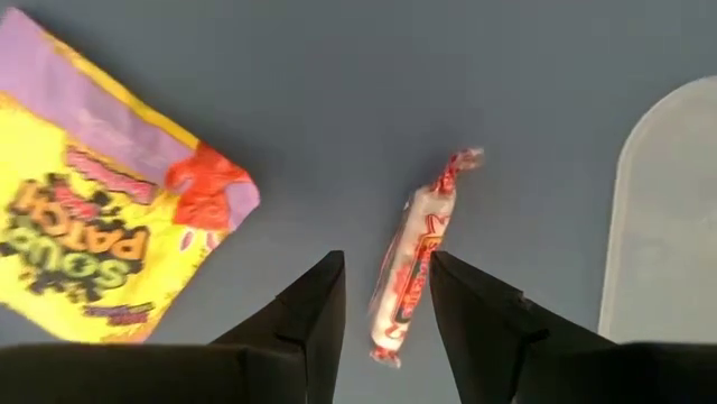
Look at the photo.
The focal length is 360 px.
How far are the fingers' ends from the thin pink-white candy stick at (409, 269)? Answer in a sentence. I estimate 0.5in.
